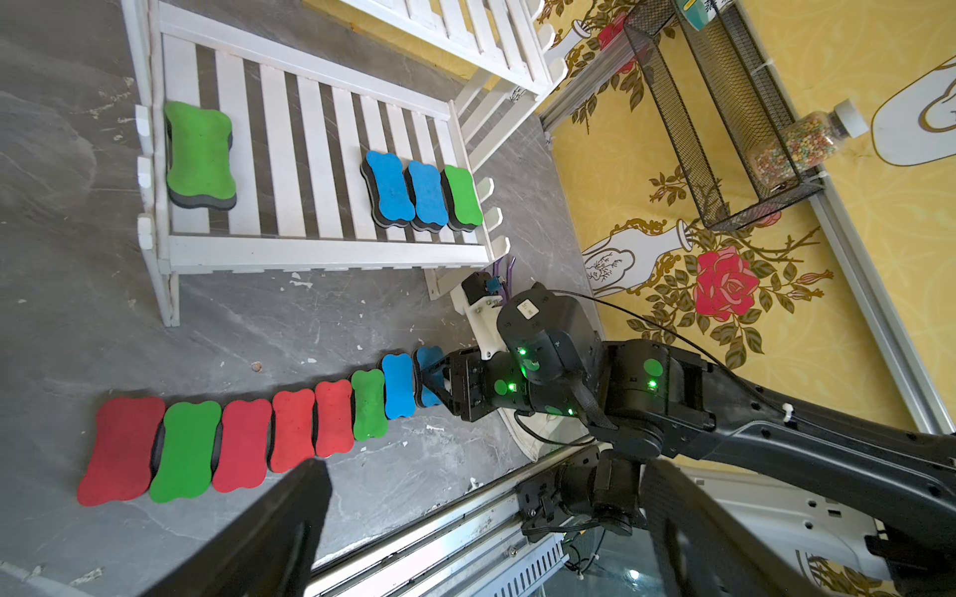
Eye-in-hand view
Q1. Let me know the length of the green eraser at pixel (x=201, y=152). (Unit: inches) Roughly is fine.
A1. 3 inches.

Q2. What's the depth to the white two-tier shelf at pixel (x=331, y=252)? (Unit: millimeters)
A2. 281 millimeters.

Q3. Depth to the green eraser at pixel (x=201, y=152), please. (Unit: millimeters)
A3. 235 millimeters.

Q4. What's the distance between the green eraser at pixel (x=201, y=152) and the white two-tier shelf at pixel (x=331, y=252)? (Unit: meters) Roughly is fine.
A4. 0.11 meters.

